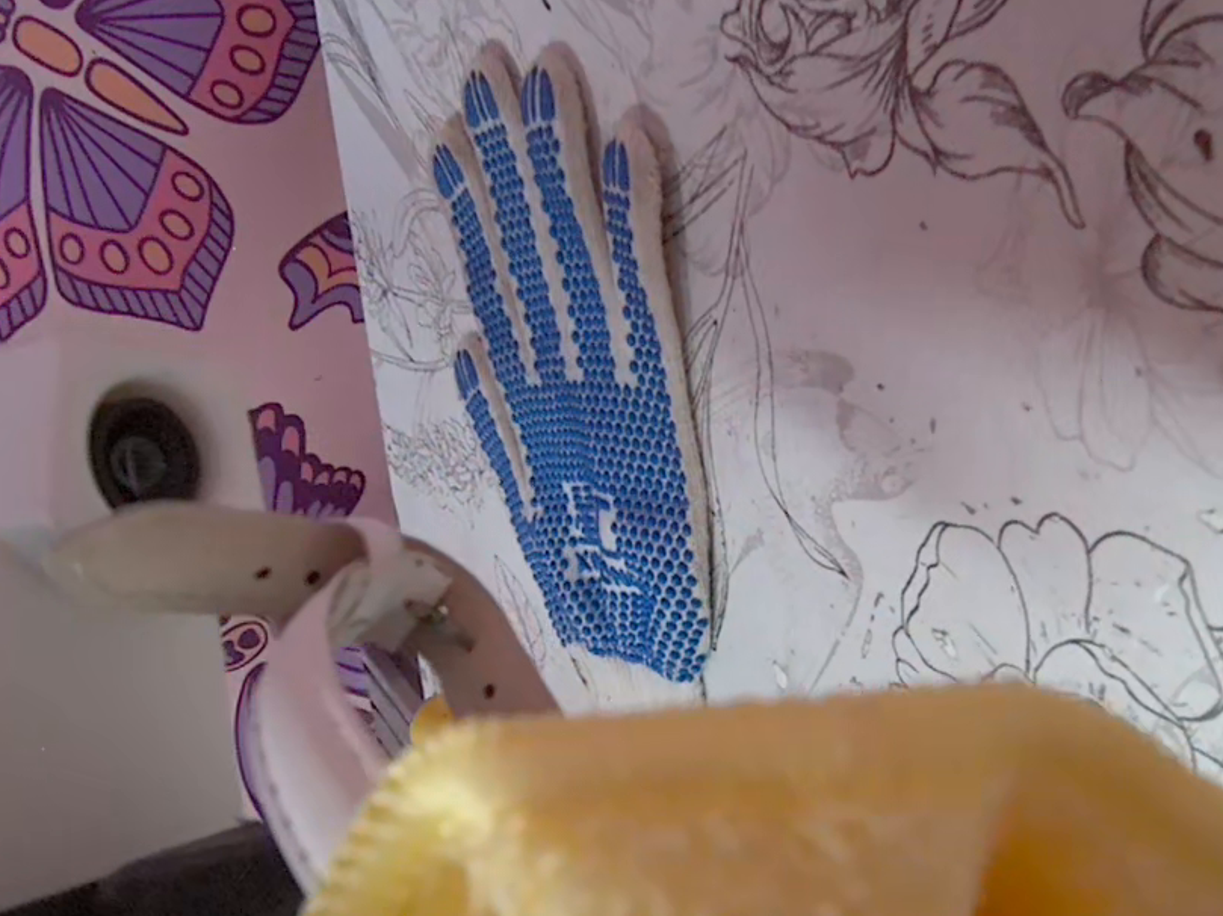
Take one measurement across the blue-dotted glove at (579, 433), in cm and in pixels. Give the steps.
Actual span ≈ 16.4 cm
Edges: (527, 75), (612, 657)
Span in the image = √((612 - 527)² + (657 - 75)²) = 588 px
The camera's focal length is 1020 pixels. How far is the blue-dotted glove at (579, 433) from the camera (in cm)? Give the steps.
Depth = focal length × actual span / span in the image = 1020 × 16.4 / 588 = 28.4 cm
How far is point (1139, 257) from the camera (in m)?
0.161
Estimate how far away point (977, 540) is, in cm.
20.8
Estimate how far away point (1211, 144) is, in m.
0.147
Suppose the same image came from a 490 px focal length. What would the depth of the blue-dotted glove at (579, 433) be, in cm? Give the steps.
Depth = focal length × actual span / span in the image = 490 × 16.4 / 588 = 13.7 cm
